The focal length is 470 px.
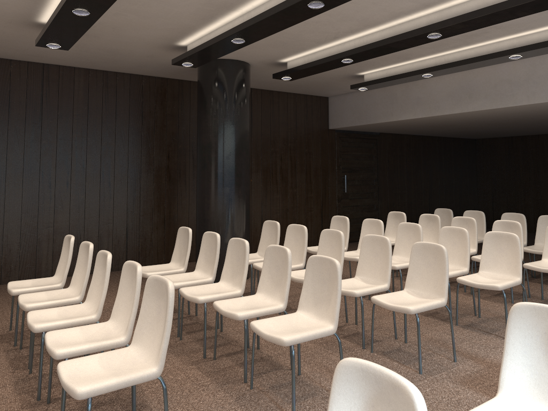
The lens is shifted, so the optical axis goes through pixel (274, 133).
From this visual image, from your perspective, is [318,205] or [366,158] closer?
[318,205]

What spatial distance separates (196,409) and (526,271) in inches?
175

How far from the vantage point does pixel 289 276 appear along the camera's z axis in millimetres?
3712

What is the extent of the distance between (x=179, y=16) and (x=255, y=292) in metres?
3.49

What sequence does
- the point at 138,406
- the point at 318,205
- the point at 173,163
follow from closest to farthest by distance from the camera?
the point at 138,406 → the point at 173,163 → the point at 318,205

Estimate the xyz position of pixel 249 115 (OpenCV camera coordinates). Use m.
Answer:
(-0.37, -0.26, 6.99)

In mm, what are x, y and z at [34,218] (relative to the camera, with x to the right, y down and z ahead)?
(-3439, 1221, 6735)

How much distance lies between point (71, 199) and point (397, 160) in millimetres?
7348

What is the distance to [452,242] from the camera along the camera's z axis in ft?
17.3

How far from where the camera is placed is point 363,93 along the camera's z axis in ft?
30.4

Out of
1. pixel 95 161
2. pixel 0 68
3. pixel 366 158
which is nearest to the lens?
pixel 0 68

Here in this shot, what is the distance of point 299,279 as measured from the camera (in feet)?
15.2

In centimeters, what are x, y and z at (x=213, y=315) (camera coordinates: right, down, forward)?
(-65, 194, 499)

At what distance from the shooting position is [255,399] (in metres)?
3.12

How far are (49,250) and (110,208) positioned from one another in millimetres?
1027

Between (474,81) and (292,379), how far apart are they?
5845 millimetres

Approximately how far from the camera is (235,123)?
6.72 metres

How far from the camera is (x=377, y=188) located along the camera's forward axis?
10.8m

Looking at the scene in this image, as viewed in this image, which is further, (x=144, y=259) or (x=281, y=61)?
(x=144, y=259)

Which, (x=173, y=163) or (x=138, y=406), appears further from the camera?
(x=173, y=163)

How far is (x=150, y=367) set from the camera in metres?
2.48

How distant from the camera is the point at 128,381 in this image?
236cm

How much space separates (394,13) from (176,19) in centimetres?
230
